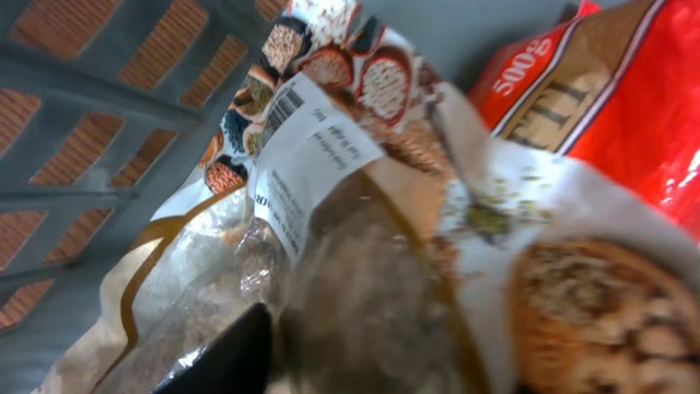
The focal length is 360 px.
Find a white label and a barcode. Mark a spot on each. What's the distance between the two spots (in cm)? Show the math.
White label: pixel (319, 148), depth ≈ 8.8 cm
Barcode: pixel (290, 102), depth ≈ 9.8 cm
Difference in the image plane ≈ 1.7 cm
Depth difference = 9.8 - 8.8 = 1.0 cm
Straight-line distance = √(difference in the image plane² + depth difference²) = √(1.7² + 1.0²) = 2.0 cm
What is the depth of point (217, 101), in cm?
11.1
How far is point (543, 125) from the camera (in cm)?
9.1
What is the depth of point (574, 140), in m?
0.086
